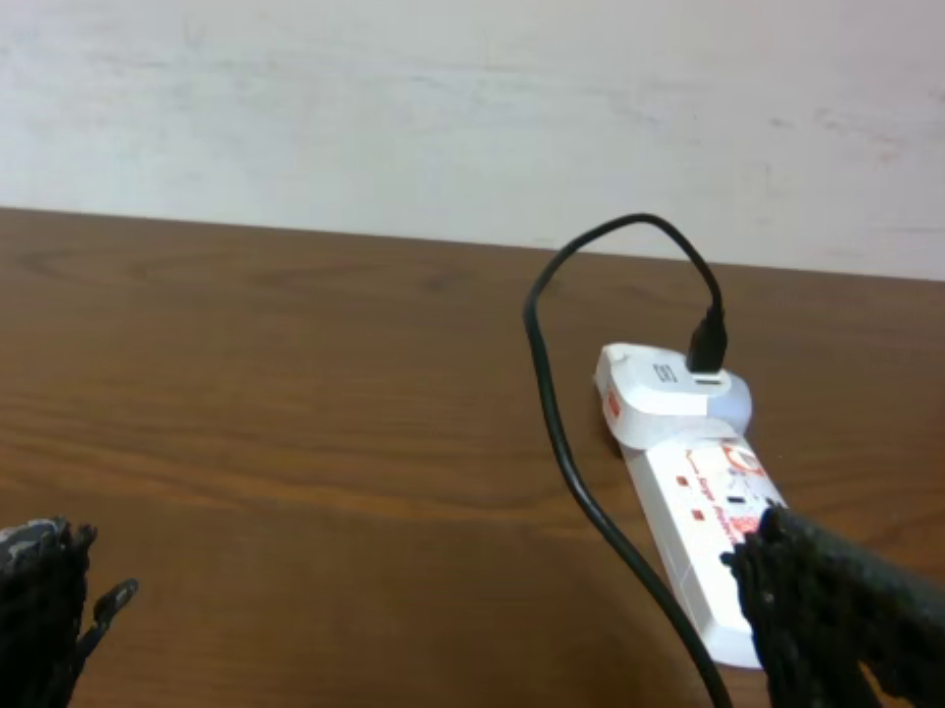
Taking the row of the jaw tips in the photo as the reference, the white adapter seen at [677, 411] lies above it.
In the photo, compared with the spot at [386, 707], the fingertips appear higher.
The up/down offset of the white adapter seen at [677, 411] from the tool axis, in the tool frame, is 4 in down.
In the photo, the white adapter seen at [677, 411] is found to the right of the gripper.
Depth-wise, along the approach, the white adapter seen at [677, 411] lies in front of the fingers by 8 in.
